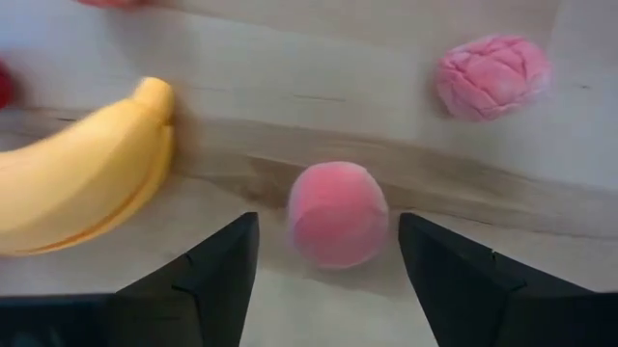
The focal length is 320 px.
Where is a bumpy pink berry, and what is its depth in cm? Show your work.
Location: (491, 78)
Edge pixels: (475, 42), (509, 111)
Size in pixels = √((509 − 475)² + (111 − 42)²) = 77 px
True size ≈ 2.1 cm
Depth = focal length × true size ÷ size in pixels = 320 × 2.1 ÷ 77 = 8.7 cm
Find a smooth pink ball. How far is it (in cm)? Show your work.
Location: (337, 212)
Edge pixels: (338, 161), (338, 268)
Size in pixels = 268 − 161 = 107 px
True size ≈ 3.4 cm
Depth = focal length × true size ÷ size in pixels = 320 × 3.4 ÷ 107 = 10.2 cm
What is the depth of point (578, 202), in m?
0.10
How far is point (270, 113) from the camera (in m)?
0.11
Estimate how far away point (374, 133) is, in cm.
10.7
